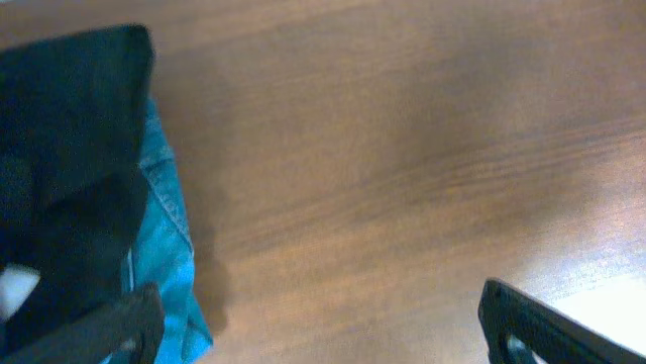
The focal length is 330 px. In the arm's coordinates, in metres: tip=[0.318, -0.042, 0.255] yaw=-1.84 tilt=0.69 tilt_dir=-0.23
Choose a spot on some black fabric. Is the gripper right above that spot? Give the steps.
Black fabric: at (75, 79)
Spot straight below the gripper: (329, 270)
Error right in the image: about -0.251 m
Error up in the image: about 0.181 m
Image right, in the arm's axes = (cos(yaw), sin(yaw)) = (cos(-1.84), sin(-1.84)) = (-0.266, -0.964)
Image up, in the arm's axes = (-sin(yaw), cos(yaw)) = (0.964, -0.266)
Move = error right * image right + error up * image up = -0.251 * (-0.266, -0.964) + 0.181 * (0.964, -0.266) = (0.241, 0.194) m
New position = tip + move = (0.318, -0.042) + (0.241, 0.194) = (0.559, 0.152) m
Distance to move = sqrt(0.241^2 + 0.194^2) = 0.309 m
Lined up (within 0.02 m)? 0.309 >= 0.02, so no
